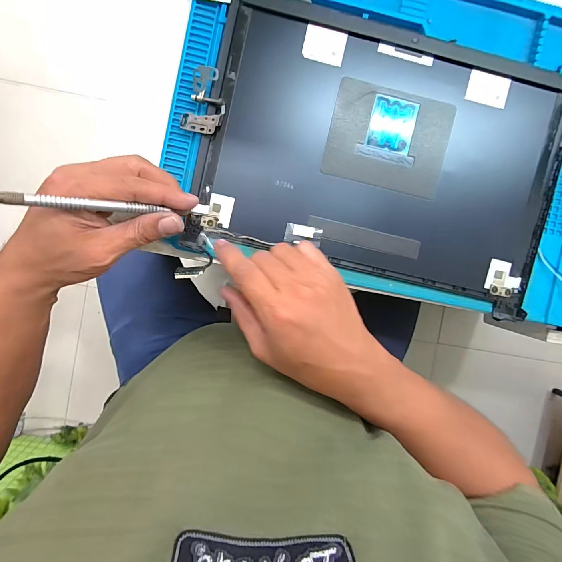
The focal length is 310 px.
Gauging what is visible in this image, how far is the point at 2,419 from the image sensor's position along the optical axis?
28.1 cm

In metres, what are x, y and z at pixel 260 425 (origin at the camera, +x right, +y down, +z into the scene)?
(-0.017, 0.108, 0.247)

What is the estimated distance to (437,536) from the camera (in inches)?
8.14

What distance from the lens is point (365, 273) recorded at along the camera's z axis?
332 millimetres

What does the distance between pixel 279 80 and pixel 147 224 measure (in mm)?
193

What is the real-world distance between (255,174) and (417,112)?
0.579 feet

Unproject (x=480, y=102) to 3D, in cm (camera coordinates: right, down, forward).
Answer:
(20.2, -18.5, 32.4)

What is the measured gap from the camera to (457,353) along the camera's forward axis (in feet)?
3.87

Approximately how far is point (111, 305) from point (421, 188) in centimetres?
49.4

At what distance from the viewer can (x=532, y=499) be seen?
0.995ft

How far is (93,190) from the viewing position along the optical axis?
0.21 meters

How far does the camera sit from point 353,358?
25.4 centimetres

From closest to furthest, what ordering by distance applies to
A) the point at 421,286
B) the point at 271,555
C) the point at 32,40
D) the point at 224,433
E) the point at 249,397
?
the point at 271,555 → the point at 224,433 → the point at 249,397 → the point at 421,286 → the point at 32,40

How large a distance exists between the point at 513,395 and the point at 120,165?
1.41m

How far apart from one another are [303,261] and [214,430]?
5.72 inches

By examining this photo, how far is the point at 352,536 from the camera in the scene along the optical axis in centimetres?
19.4

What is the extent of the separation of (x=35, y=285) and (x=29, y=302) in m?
0.02

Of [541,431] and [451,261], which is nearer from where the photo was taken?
[451,261]

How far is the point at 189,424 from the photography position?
24.2 centimetres

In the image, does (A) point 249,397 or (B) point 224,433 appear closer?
(B) point 224,433

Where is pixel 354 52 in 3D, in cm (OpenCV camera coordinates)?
(7.1, -22.7, 30.0)

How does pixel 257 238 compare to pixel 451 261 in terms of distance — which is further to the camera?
pixel 451 261

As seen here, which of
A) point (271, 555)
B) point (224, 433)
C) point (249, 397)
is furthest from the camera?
point (249, 397)
